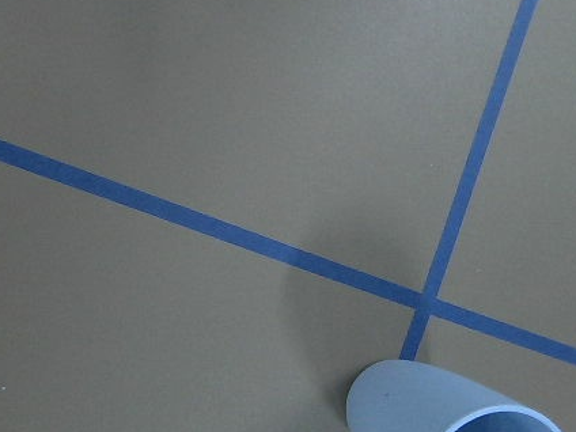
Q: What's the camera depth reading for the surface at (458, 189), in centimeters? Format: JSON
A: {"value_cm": 37.7}
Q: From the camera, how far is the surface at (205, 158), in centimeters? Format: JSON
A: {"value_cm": 33.5}
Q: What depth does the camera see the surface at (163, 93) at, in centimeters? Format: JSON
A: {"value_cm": 32.7}
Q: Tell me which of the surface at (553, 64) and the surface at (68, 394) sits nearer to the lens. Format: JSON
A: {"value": "surface at (68, 394)"}
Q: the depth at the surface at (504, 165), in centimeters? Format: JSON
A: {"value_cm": 38.4}
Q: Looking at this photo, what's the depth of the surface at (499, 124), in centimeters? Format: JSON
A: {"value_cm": 38.1}
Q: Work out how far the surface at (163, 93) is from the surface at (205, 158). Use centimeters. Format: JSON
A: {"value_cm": 4.1}
